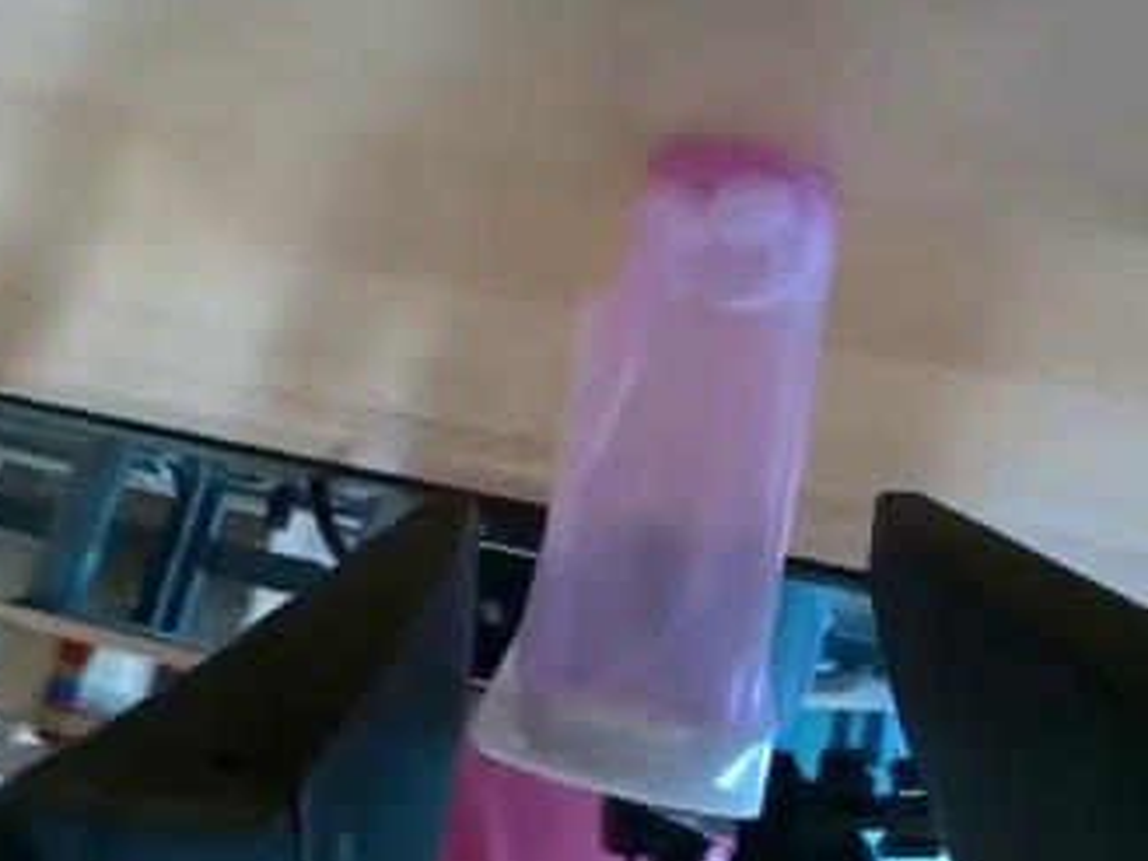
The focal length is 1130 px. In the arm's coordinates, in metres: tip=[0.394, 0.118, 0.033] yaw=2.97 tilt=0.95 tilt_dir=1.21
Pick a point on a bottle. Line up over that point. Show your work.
Bottle: at (680, 463)
Where the gripper would land: (694, 527)
Gap right in the image ≈ -0.003 m
Gap up in the image ≈ -0.002 m
Image right, in the arm's axes = (cos(yaw), sin(yaw)) = (cos(2.97), sin(2.97)) = (-0.985, 0.171)
Image up, in the arm's axes = (-sin(yaw), cos(yaw)) = (-0.171, -0.985)
Move = gap right × image right + gap up × image up = -0.003 × (-0.985, 0.171) + (-0.002) × (-0.171, -0.985) = (0.003, 0.001) m
Target = tip + move = (0.394, 0.118) + (0.003, 0.001) = (0.397, 0.119) m
Length of the move = √(0.003² + 0.001²) = 0.003 m
Lined up before moving (within 0.02 m)? 0.003 < 0.02, so yes
